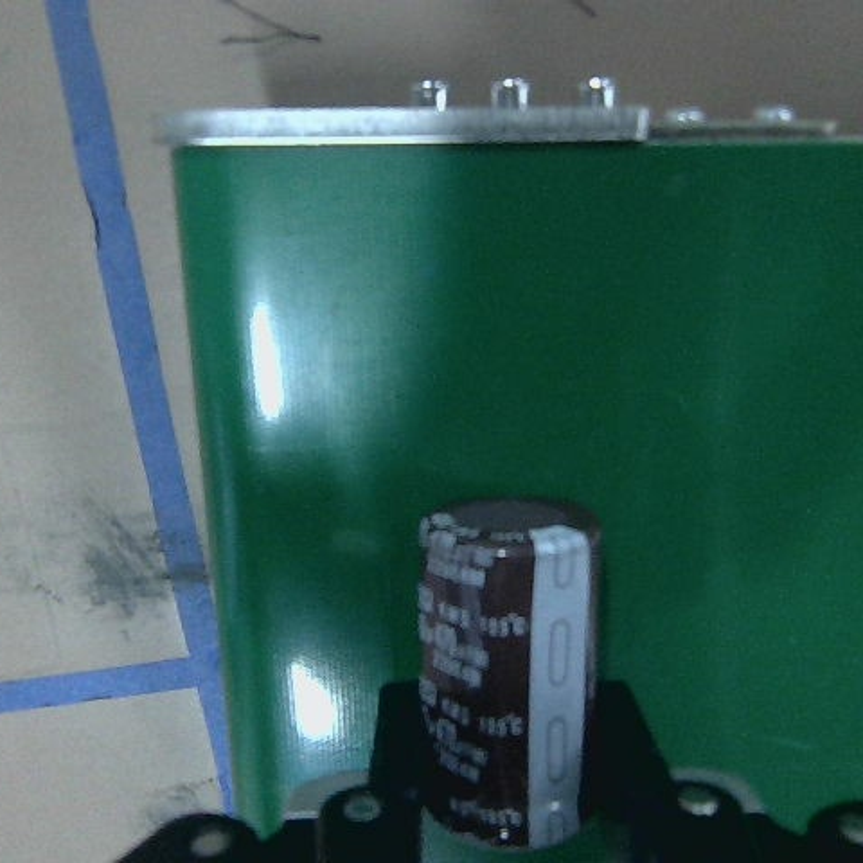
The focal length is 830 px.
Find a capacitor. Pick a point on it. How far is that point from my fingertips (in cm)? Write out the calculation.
Where the fingertips would meet: at (502, 733), depth ≈ 16.0 cm
Capacitor: at (506, 675), depth ≈ 13.2 cm
Forward = object depth - fingertip depth = 13.2 - 16.0 = -2.8 cm
Right of the fingertips ≈ -0.2 cm
Down from the fingertips ≈ -2.0 cm
Total distance = sqrt(forward^2 + right^2 + down^2) = sqrt((-2.8)^2 + (-0.2)^2 + (-2.0)^2) = 3.4 cm
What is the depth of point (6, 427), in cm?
22.0
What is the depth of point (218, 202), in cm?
13.8
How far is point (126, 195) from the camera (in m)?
0.205
